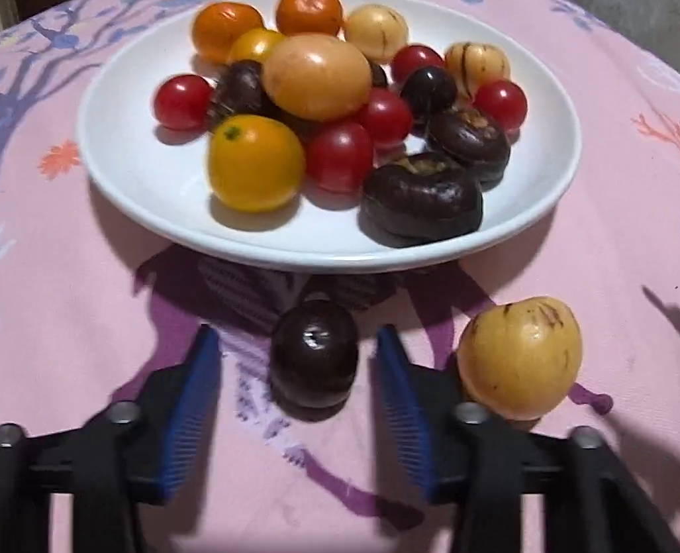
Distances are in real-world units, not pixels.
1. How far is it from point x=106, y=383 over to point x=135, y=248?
6.0 centimeters
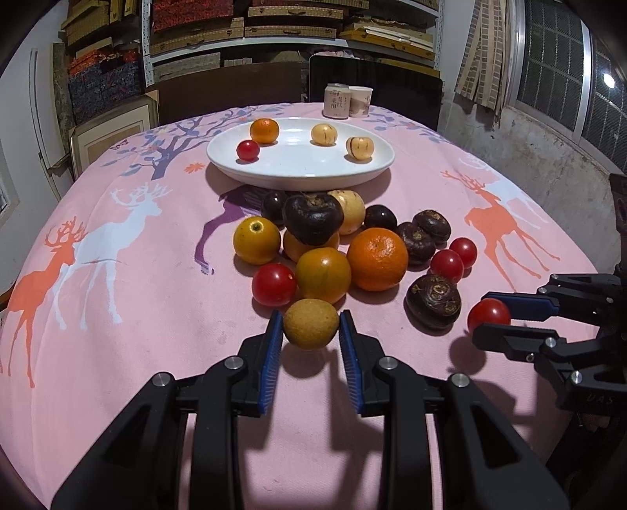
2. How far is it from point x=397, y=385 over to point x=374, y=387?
0.8 centimeters
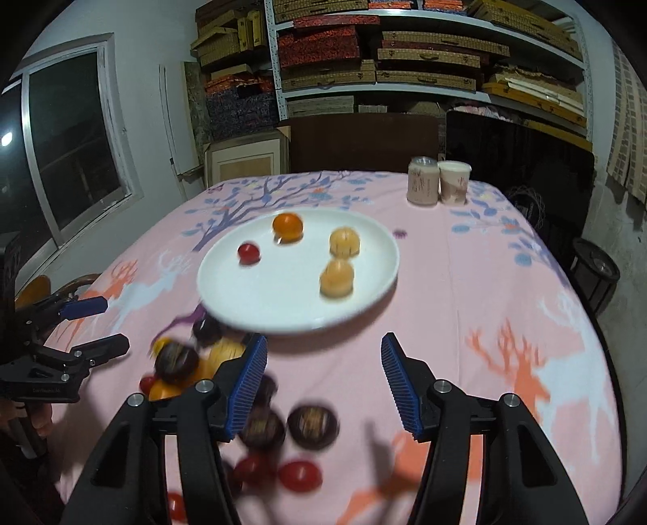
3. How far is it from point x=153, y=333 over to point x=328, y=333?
23.0 centimeters
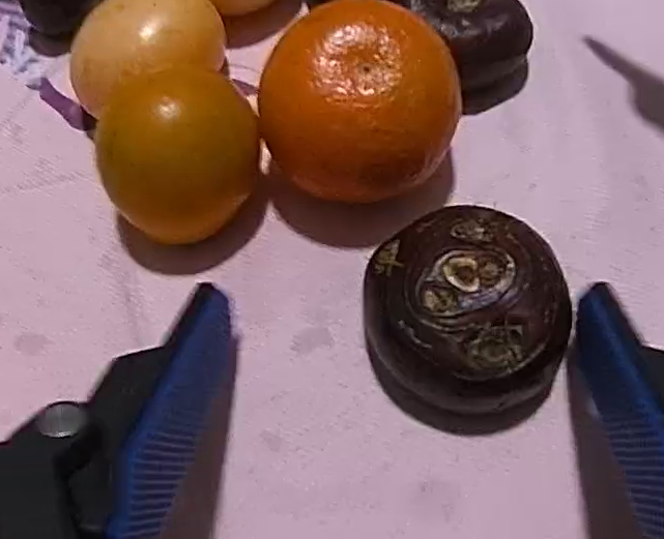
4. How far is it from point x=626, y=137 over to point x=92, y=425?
14.2 centimeters
